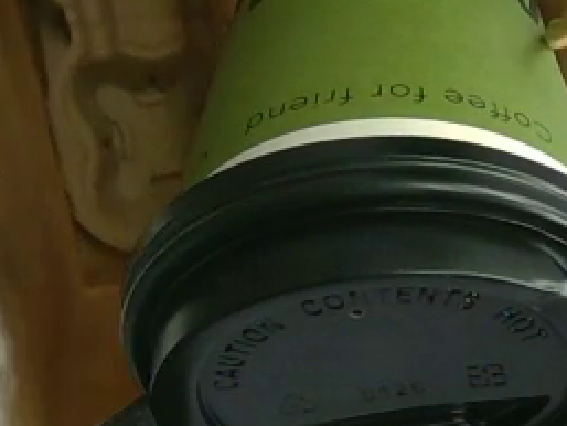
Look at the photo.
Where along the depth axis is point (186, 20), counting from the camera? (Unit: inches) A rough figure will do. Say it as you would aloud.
Eighteen inches
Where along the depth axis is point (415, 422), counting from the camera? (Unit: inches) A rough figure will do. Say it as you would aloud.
Five inches
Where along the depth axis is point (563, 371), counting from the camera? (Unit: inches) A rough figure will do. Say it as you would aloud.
Five inches
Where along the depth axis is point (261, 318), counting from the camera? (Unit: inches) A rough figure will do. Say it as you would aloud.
Four inches
